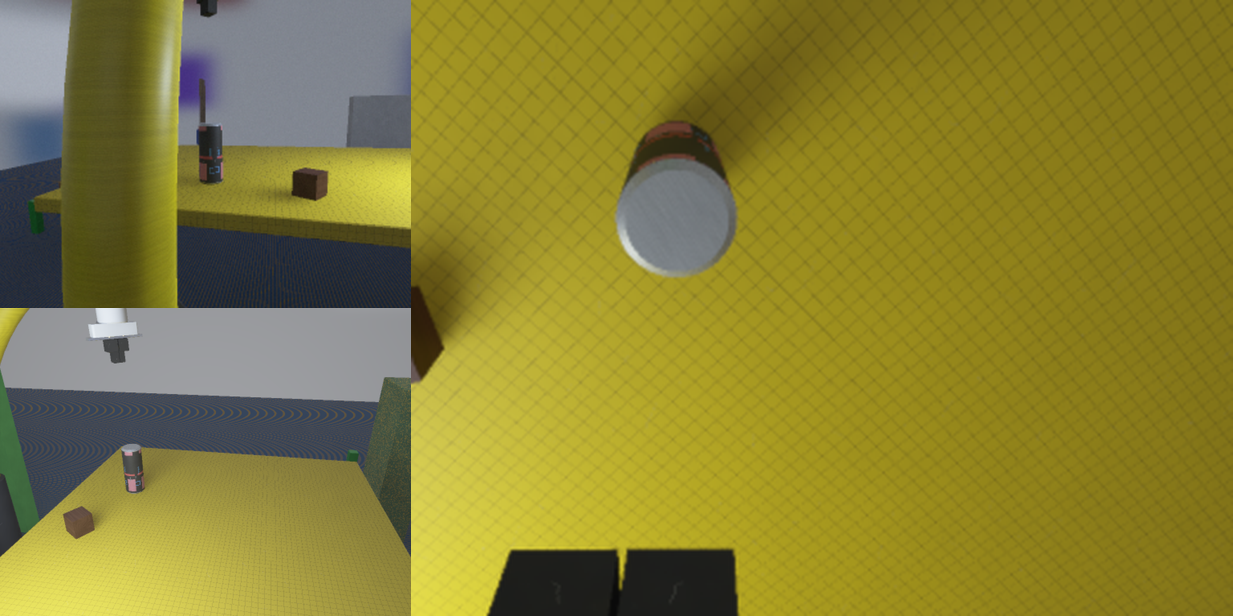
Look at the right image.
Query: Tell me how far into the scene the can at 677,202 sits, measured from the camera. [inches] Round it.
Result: About 11in.
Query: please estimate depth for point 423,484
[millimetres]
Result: About 460mm.
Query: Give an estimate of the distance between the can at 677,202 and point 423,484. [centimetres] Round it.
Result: About 34cm.
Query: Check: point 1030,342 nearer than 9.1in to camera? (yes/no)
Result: No.
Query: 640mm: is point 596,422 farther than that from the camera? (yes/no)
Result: No.
